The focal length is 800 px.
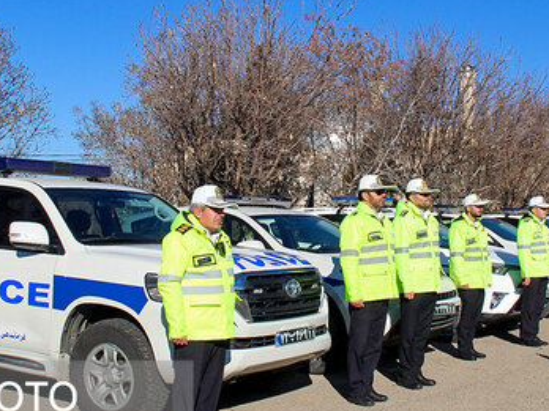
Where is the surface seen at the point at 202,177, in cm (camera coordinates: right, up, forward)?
(-134, 53, 1499)

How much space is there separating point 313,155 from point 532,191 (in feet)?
27.9

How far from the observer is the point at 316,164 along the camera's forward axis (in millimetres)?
17147

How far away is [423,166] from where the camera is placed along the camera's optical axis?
19.3 meters

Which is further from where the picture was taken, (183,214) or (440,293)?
(440,293)

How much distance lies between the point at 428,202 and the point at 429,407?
204cm

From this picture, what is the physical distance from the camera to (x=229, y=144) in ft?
47.6

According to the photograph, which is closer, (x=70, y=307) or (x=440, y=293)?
(x=70, y=307)

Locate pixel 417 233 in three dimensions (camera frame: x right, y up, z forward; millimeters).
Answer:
(1336, -265, 7389)

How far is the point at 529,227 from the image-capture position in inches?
388

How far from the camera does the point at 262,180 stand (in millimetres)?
14960

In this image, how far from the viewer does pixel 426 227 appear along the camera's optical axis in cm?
751

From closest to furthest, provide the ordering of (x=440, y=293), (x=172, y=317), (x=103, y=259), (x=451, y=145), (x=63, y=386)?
(x=172, y=317), (x=103, y=259), (x=63, y=386), (x=440, y=293), (x=451, y=145)

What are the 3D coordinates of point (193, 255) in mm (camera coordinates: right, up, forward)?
(-532, -332, 5249)

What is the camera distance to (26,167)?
23.2ft

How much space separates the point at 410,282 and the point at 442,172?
12.8m

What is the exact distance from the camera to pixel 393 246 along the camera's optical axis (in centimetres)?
732

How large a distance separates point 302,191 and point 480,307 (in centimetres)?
845

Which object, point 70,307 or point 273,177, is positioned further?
point 273,177

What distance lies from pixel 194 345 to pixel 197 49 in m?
10.3

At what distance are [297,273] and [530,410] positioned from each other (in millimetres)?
2274

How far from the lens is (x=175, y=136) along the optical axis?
1495cm

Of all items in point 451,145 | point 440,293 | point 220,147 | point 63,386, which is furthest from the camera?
point 451,145
